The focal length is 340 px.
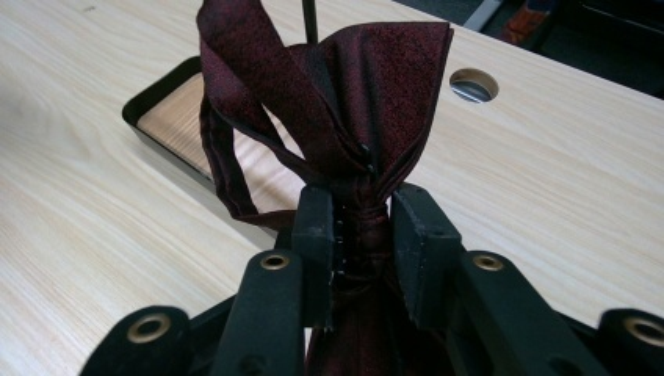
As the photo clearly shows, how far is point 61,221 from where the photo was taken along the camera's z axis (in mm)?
270

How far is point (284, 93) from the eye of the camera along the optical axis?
8.8cm

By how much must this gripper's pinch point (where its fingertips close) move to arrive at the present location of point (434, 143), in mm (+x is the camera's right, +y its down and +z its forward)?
(85, -47, 196)

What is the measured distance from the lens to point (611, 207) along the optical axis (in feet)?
0.910

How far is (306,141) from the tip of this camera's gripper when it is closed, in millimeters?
30

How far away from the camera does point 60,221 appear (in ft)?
0.887

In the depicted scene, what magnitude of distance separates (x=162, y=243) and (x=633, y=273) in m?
0.354

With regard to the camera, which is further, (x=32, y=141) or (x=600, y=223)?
(x=32, y=141)

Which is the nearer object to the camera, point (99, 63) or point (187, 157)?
point (187, 157)

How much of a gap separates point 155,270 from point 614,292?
0.334m

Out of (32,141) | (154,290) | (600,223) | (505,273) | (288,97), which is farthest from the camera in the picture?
(32,141)

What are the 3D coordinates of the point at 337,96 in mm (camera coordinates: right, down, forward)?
(2, -26, 99)

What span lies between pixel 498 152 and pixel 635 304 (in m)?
0.146

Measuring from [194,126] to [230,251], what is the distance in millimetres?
125

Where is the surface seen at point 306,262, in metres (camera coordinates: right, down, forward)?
(-0.006, 0.016, 0.075)

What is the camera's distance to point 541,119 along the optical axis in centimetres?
32.3

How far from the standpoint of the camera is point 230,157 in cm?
13.7

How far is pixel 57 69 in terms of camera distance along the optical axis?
0.358m

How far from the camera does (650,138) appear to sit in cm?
31.3

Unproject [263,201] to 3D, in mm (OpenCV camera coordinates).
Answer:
(-54, 11, 271)

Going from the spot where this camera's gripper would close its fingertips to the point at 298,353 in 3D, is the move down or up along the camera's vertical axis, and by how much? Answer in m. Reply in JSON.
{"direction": "down", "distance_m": 0.018}

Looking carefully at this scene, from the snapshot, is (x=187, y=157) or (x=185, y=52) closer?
(x=187, y=157)

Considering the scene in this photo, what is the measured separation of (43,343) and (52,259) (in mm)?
61

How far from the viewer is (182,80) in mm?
330

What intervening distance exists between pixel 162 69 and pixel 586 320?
0.434m

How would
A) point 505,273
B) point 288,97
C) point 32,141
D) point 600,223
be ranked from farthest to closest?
point 32,141 → point 600,223 → point 288,97 → point 505,273

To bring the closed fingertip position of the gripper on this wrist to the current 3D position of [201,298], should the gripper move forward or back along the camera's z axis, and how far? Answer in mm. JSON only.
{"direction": "forward", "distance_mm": 128}
